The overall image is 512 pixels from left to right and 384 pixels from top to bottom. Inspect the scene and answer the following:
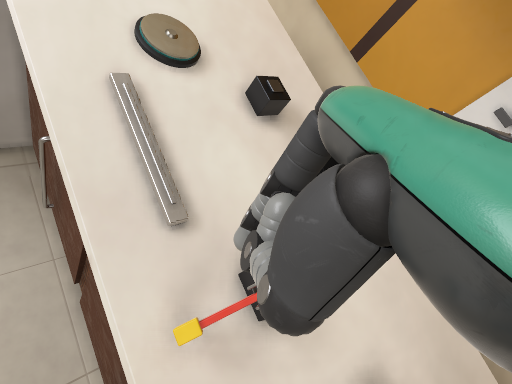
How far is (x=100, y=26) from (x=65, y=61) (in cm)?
10.9

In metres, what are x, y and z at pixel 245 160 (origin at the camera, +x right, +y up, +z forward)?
(-0.019, 0.056, 0.548)

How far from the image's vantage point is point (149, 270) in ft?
1.25

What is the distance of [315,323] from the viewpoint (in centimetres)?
12.2

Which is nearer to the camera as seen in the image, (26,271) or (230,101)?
(230,101)

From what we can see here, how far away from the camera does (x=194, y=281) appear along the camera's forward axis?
404 millimetres

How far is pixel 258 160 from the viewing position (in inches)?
22.21

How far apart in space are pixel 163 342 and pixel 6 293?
0.95 metres

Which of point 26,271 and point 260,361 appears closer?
point 260,361

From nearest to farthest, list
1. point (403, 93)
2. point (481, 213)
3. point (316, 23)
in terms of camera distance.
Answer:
point (481, 213) → point (403, 93) → point (316, 23)

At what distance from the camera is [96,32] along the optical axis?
0.51 m

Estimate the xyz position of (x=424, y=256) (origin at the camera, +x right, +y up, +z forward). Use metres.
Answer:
(0.041, -0.016, 0.075)

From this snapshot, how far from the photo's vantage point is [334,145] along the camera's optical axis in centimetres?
12.5

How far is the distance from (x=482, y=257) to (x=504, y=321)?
13 millimetres

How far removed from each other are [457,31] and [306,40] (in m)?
0.59

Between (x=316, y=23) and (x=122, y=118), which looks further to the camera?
(x=316, y=23)

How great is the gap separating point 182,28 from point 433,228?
0.64m

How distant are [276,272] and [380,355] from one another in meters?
0.49

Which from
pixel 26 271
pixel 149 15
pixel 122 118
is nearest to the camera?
pixel 122 118

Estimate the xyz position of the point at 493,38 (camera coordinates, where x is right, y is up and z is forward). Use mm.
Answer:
(588, 380, 764)

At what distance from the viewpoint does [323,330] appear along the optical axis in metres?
0.47

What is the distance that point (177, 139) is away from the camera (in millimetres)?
495

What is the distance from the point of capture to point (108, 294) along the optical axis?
13.71 inches
